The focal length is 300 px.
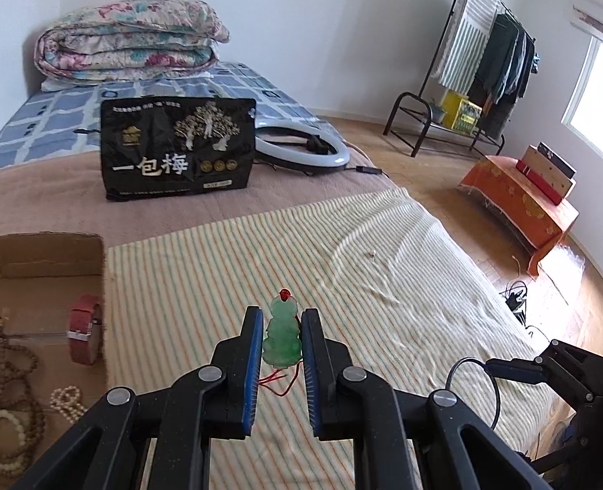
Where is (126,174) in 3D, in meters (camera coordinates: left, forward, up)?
(0.245, 0.360, 0.100)

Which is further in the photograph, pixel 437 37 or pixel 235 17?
pixel 437 37

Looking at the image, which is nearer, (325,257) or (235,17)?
(325,257)

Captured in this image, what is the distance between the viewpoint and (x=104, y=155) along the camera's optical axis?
32.8cm

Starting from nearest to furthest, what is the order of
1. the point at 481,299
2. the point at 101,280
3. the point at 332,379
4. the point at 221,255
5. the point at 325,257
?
1. the point at 332,379
2. the point at 101,280
3. the point at 221,255
4. the point at 325,257
5. the point at 481,299

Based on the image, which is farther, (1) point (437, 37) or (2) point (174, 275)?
(1) point (437, 37)

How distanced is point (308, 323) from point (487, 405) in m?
0.36

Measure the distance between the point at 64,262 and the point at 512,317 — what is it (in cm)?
69.3

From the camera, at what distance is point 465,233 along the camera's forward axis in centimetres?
131.9

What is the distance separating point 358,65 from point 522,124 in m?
1.91

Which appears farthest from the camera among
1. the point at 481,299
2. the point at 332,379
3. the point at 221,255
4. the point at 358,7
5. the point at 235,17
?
the point at 358,7

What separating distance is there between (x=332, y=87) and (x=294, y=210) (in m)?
1.73

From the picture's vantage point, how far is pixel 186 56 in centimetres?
89.9

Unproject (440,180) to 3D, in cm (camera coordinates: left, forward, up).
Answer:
(-89.1, 172.6, 40.6)

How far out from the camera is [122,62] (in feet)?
2.51

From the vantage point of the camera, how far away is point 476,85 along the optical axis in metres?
1.88

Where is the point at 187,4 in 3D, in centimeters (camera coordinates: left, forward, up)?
(38.9, 75.0, 86.6)

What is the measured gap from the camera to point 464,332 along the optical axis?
0.38 m

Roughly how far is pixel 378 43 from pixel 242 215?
197.2cm

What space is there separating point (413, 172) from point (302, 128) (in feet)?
3.86

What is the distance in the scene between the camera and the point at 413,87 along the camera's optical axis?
6.940 ft

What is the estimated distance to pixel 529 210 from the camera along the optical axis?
1.30m

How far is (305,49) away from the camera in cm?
154.5
